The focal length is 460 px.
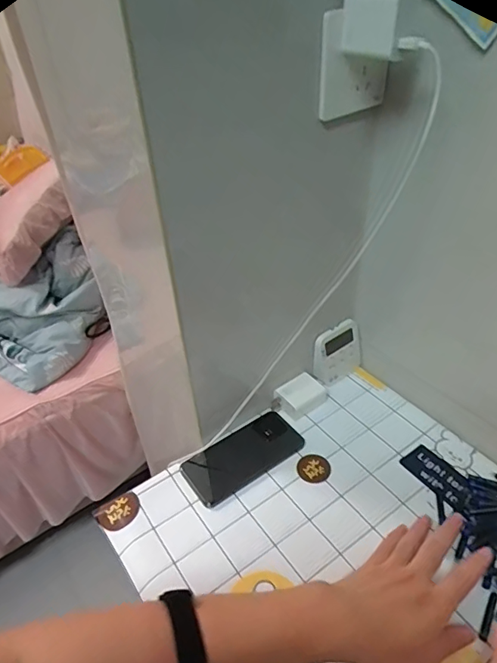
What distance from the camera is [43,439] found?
100.2 cm

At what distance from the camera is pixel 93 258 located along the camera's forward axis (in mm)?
1138

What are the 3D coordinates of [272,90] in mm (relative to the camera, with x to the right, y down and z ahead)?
(23, -240, 475)

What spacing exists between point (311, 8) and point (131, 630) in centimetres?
53.8

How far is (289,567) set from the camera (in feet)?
1.574

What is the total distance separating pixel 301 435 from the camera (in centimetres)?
60.2

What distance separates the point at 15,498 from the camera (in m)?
1.034

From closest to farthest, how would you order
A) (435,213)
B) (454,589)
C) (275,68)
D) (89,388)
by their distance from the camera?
(454,589), (275,68), (435,213), (89,388)

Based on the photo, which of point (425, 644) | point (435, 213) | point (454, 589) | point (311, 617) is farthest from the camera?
point (435, 213)

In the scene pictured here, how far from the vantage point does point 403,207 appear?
538mm

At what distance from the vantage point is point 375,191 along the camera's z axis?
54.8 centimetres

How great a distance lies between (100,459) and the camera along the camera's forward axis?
3.664ft

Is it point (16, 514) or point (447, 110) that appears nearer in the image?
point (447, 110)

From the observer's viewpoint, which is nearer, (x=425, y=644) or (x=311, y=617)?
(x=311, y=617)

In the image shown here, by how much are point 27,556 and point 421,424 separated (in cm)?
117.1

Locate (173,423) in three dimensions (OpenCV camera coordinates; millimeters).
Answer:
(-211, 260, 1286)

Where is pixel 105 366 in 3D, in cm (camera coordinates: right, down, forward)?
(-33.0, 8.0, 105.6)

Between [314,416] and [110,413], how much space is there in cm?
60.0

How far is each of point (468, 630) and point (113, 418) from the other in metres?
0.839

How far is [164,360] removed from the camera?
1.175 metres

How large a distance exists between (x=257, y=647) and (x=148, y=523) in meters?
0.231

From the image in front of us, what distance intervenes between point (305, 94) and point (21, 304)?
35.00 inches

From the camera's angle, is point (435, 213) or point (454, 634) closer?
point (454, 634)
